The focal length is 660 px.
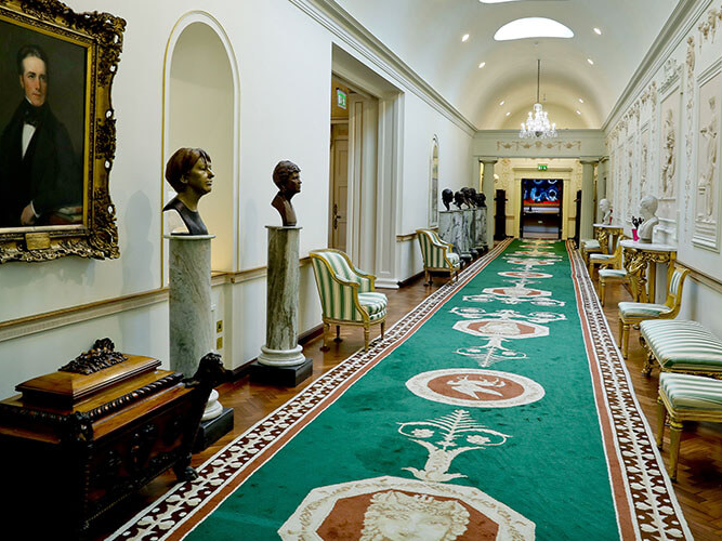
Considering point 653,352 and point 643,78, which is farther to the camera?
point 643,78

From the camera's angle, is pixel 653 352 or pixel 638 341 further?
pixel 638 341

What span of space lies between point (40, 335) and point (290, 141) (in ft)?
12.4

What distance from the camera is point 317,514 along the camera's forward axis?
3.31 m

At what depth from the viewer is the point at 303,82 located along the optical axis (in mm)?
7086

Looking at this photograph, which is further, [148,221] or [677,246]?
[677,246]

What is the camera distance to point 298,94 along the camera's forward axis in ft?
22.8

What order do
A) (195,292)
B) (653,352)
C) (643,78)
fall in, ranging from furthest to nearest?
(643,78) → (653,352) → (195,292)

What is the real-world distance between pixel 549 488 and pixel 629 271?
216 inches

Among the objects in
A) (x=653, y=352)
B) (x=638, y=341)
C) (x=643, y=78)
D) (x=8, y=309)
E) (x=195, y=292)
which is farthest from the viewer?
(x=643, y=78)

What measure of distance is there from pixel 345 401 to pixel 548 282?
8.74 m

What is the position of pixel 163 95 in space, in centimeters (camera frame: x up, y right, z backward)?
(123, -138, -458)

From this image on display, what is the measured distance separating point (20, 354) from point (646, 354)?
19.9 ft

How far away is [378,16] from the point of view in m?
9.21

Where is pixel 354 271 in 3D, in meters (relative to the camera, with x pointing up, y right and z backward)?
(-0.01, -0.08, -7.65)

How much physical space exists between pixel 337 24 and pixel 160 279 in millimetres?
4719

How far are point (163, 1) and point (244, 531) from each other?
3.52m

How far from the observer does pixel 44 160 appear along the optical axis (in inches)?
139

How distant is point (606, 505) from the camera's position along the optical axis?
11.4ft

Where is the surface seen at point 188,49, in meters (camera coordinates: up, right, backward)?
(1.88, -1.47, -5.56)

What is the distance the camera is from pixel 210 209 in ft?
18.8

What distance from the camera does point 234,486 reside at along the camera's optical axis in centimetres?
363

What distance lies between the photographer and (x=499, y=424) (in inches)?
186
